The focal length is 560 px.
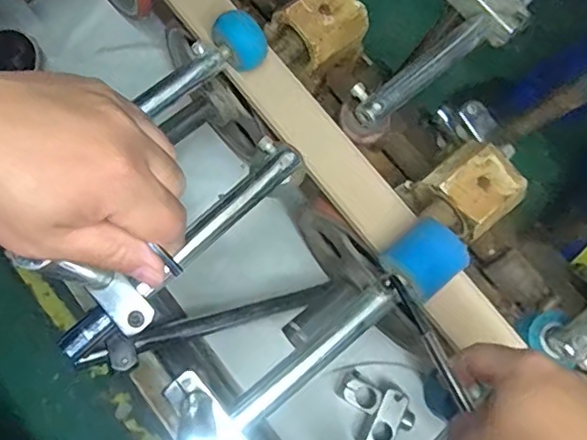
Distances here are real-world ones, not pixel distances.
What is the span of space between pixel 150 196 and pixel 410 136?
557 mm

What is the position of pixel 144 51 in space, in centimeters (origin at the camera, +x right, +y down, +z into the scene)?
(-23.2, -26.2, 82.1)

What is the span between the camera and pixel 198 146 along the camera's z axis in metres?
0.780

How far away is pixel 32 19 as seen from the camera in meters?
0.779

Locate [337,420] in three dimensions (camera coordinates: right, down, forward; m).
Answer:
(0.050, 0.252, 0.753)

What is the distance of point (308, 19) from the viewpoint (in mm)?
643

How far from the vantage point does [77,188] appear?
8.70 inches

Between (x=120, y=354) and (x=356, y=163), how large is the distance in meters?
0.338

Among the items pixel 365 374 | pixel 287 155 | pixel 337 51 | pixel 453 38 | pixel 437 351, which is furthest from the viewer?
pixel 365 374

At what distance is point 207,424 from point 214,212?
0.167 m

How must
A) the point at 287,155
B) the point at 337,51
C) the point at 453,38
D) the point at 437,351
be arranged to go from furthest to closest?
the point at 337,51 → the point at 453,38 → the point at 287,155 → the point at 437,351

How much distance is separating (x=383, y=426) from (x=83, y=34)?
69.2 centimetres

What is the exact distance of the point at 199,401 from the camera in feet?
1.446

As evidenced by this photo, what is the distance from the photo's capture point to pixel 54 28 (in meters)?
0.792

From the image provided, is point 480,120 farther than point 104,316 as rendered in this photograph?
Yes

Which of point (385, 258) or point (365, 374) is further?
point (365, 374)

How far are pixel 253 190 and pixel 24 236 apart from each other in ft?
0.867

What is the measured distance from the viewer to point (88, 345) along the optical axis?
43.8cm

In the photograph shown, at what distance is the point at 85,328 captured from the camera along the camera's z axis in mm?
436

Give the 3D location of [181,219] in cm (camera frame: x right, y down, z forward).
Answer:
(-5.5, -0.1, 26.2)

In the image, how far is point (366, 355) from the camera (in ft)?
2.507

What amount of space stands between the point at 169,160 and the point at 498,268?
55.4 cm
